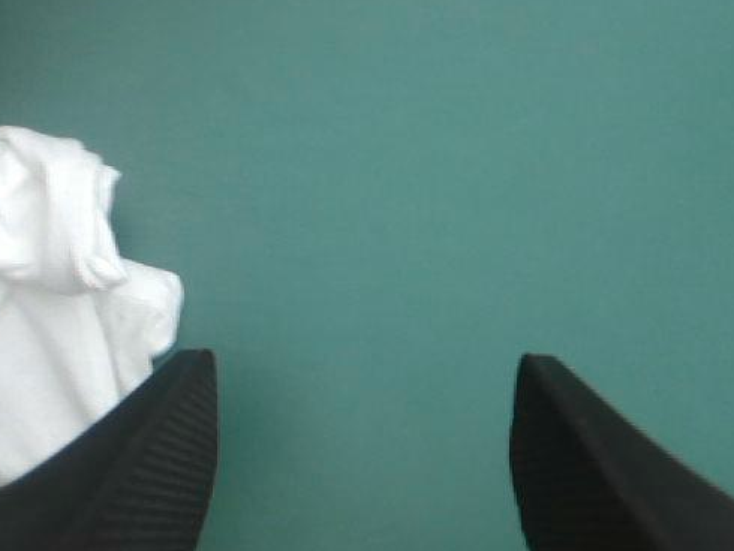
z offset pixel <541, 113> from pixel <665, 541> (centimetres): 28.6
z offset pixel <400, 301> from pixel <565, 479> (centimetres): 23.4
lens-to-pixel <271, 279> distance (centimetres): 32.0
